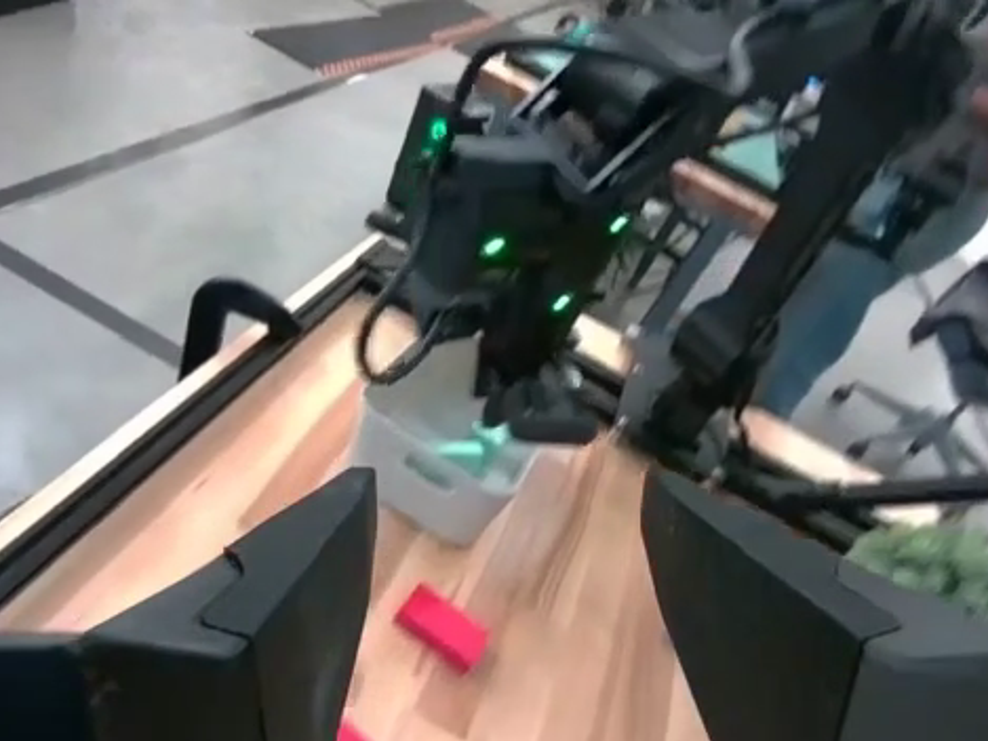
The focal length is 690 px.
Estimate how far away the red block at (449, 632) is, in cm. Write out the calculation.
Actual size: about 6.1 cm
Edges: (408, 601), (480, 656)
Size in pixels = sqrt((480 - 408)^2 + (656 - 601)^2) = 91 px
Distance = focal length * actual size / size in pixels = 690 * 6.1 / 91 = 46.3 cm
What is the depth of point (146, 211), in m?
2.158
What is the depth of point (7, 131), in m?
2.199
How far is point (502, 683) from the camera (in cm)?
46.7
